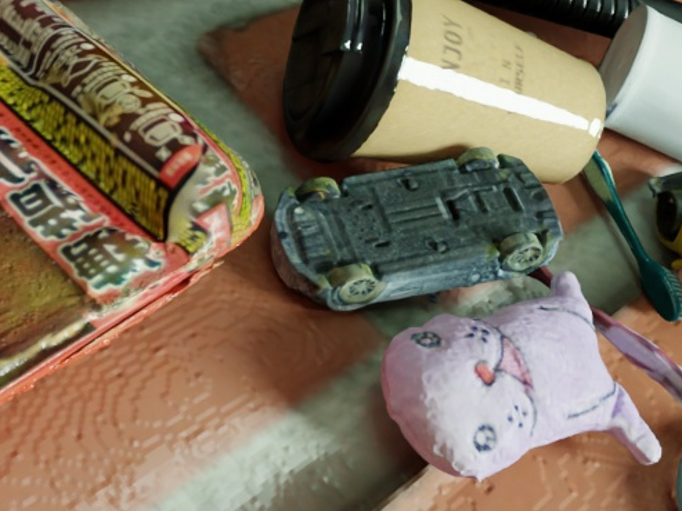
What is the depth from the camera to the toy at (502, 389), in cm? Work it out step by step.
Opposite edges: (387, 412), (599, 340)
Real size across the line of sight ≈ 8.2 cm
Size in the image = √((599 − 387)² + (412 − 340)²) = 224 px
Focal length ≈ 1270 px
Depth = focal length × real size ÷ size in the image = 1270 × 8.2 ÷ 224 = 46.5 cm
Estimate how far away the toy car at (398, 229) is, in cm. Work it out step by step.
Opposite edges: (273, 256), (553, 205)
Real size across the line of sight ≈ 11.5 cm
Size in the image = √((553 − 273)² + (256 − 205)²) = 285 px
Depth = focal length × real size ÷ size in the image = 1270 × 11.5 ÷ 285 = 51.2 cm
